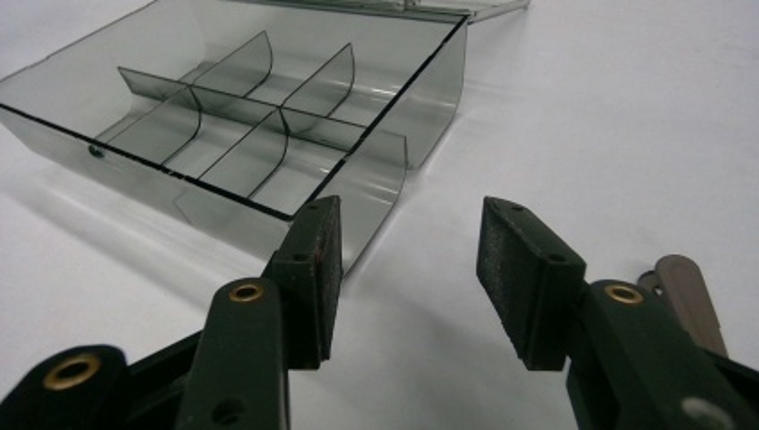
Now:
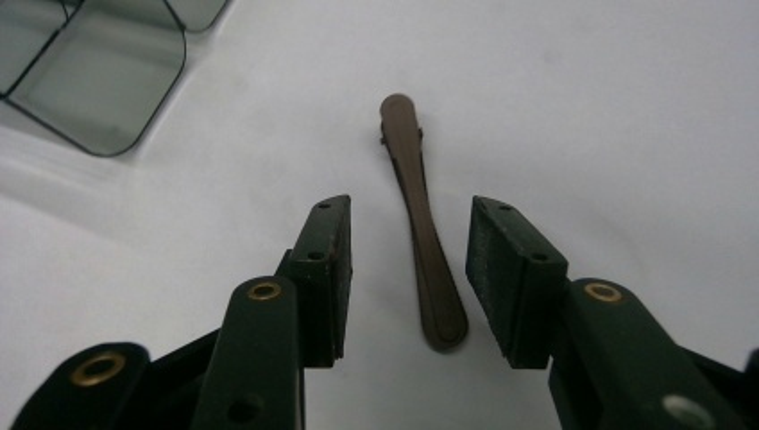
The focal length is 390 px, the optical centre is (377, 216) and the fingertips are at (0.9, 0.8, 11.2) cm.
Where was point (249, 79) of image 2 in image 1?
[465, 220]
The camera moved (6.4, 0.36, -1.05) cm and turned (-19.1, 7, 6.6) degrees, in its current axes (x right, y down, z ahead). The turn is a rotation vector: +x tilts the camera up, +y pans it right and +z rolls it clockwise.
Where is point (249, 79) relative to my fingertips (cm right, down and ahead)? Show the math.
Match in image 1: (465, 220)
Lens distortion: small
Without the rotation = (465, 220) rotated by (19.1, -7, -6.6) degrees = (411, 79)
Parallax in x = 411 - 249 = 162 px
Pixels from centre = 411 - 377 = 34 px
Depth = (focal length * move right - pixels from centre * move ahead) / parallax = (390 * 6.4 - 34 * (-1.05)) / 162 = (2496 - (-35.7)) / 162 = 2531.7 / 162 = 15.6 cm
Right of the camera = (x - centre x) * depth / focal length = (249 - 377) * 15.6 / 390 = -5.1 cm
Down from the camera = (y - centre y) * depth / focal length = (79 - 216) * 15.6 / 390 = -5.5 cm
Offset = (right, down, depth) - fingertips = (-5.1, -5.5, 15.6) - (0.9, 0.8, 11.2) = (-6.0, -6.3, 4.4) cm
Between the fingers? no
